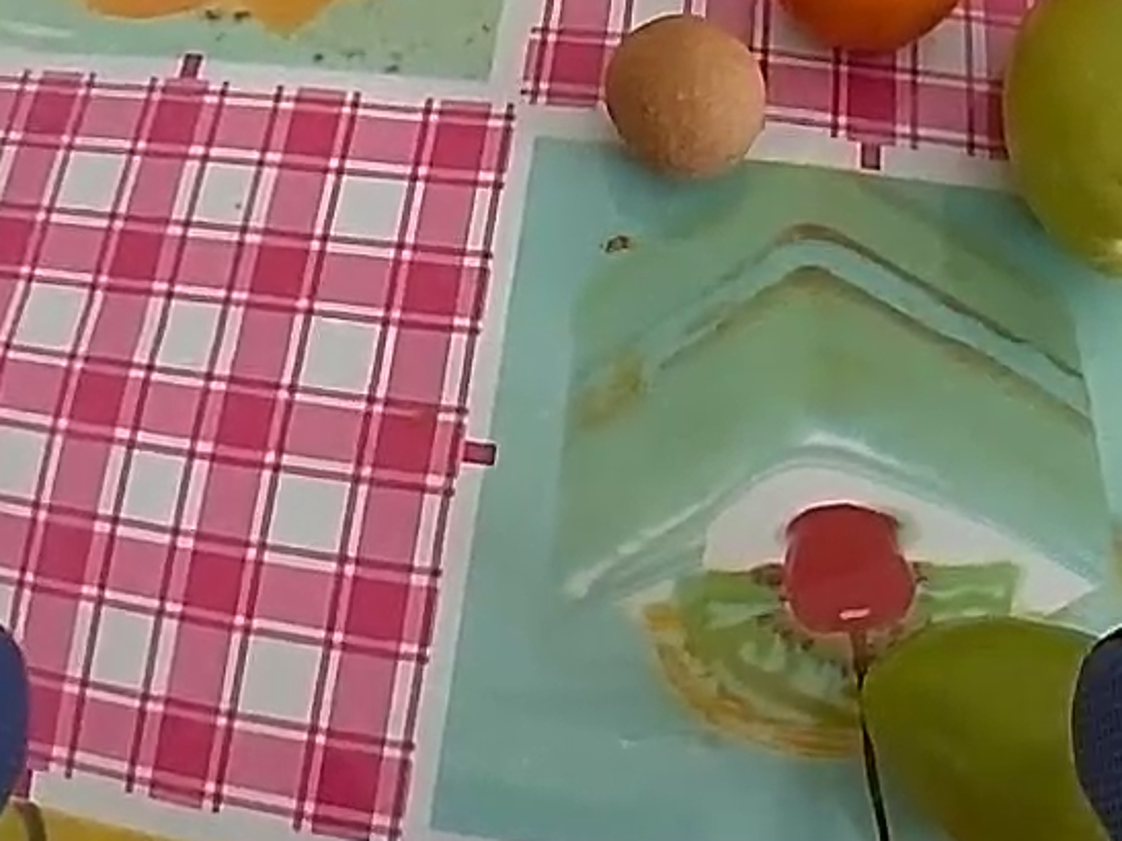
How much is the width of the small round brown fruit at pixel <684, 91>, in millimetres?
Probably around 25 mm.

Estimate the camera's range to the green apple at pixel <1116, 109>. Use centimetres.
It's roughly 17.8 cm from the lens.

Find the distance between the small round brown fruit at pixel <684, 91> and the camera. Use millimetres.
Depth: 195 mm.

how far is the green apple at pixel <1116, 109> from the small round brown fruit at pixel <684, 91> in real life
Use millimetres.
About 68 mm.

